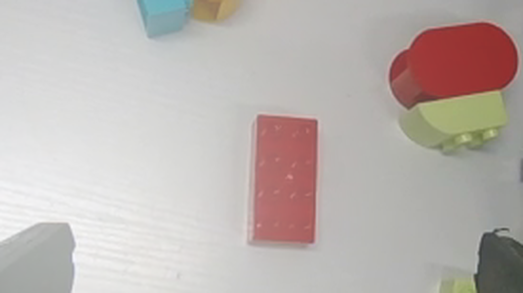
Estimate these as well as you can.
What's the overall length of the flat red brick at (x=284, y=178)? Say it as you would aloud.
Six centimetres

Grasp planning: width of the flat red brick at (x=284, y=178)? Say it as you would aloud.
Three centimetres

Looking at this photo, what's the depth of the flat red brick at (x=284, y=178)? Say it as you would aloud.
Thirty-seven centimetres

